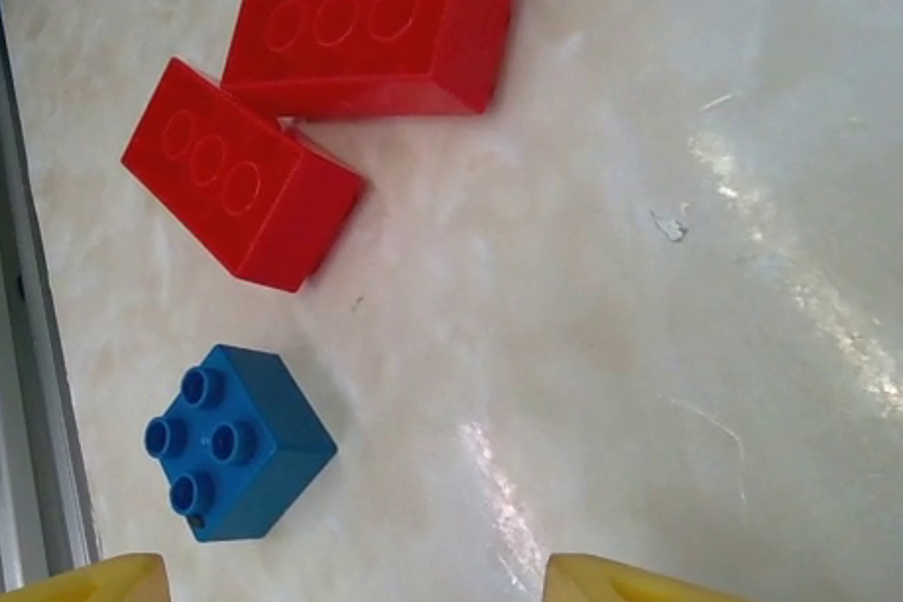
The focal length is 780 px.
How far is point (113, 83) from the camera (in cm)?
26.5
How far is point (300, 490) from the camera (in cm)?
17.4
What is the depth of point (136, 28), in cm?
26.2
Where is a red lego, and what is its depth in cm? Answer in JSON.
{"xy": [248, 185], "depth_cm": 17.3}
